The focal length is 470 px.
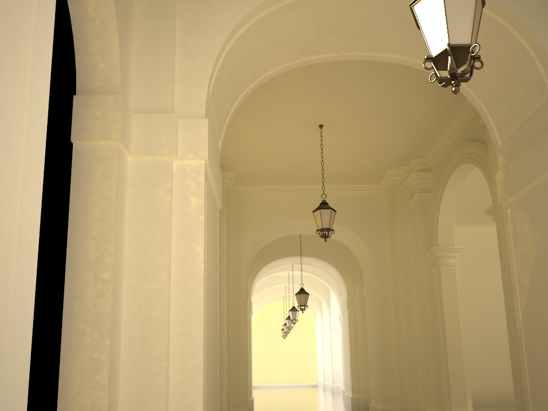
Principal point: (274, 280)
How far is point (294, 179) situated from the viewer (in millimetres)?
12772

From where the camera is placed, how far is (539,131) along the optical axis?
16.9 feet

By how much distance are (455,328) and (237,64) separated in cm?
785

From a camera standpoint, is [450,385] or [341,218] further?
[341,218]

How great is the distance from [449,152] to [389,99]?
226 centimetres

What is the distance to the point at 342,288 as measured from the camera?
1826cm

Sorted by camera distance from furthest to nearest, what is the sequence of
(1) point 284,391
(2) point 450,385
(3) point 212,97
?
(1) point 284,391 > (2) point 450,385 > (3) point 212,97

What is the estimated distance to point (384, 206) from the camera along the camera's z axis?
13380mm

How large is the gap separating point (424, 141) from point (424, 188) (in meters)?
1.34

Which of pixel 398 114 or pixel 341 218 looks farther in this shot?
pixel 341 218

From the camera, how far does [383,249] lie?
43.2 ft

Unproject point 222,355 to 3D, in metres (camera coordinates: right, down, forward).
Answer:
(-1.26, 1.86, 11.59)

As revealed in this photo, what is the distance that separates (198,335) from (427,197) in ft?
29.5

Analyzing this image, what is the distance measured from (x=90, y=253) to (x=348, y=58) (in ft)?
14.4

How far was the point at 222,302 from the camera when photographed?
1182 centimetres

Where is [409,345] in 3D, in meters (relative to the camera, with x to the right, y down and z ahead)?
(3.38, 1.63, 11.69)

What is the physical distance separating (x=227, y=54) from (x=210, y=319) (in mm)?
2801

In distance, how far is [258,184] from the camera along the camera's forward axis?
13.1m

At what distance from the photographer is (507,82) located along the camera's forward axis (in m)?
5.48

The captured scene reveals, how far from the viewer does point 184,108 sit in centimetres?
461

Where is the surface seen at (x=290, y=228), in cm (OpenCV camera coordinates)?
(48, -154, 1388)

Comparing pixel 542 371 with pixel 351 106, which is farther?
pixel 351 106

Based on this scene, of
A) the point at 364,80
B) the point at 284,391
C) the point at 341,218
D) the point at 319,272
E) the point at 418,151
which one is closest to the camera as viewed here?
the point at 364,80
